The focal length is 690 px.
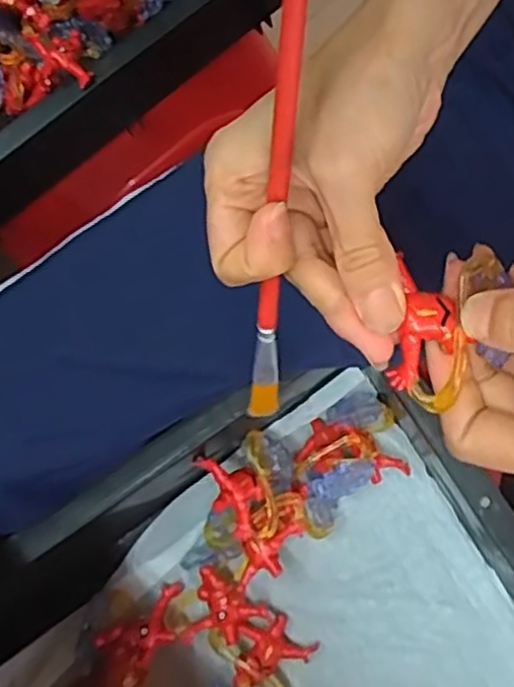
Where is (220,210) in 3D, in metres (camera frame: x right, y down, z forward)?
(-0.013, -0.049, 0.249)

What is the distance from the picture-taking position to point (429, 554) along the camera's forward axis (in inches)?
17.61

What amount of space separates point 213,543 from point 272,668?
0.072 m

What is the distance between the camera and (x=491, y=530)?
14.38 inches

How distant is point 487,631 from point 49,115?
40.7 centimetres

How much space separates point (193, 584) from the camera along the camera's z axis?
1.532 feet

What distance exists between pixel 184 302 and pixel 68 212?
305 millimetres

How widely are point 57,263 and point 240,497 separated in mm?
166

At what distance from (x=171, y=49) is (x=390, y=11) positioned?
0.921 ft

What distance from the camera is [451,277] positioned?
256 mm

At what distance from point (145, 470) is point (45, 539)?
0.055 metres

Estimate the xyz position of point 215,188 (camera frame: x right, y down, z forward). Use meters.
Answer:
(-0.014, -0.056, 0.246)

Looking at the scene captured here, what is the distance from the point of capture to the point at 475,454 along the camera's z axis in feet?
0.804

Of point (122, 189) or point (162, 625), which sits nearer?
point (162, 625)

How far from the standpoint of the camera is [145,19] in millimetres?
458

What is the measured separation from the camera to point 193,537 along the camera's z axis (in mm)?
473

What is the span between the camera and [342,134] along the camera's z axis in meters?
0.214

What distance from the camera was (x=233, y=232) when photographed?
0.250 meters

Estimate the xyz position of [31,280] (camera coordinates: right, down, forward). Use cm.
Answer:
(-10.3, -3.5, 35.2)
